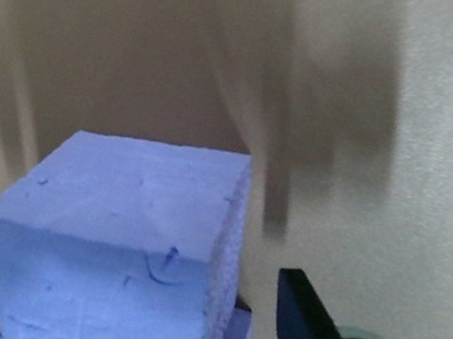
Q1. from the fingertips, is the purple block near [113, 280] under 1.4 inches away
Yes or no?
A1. No

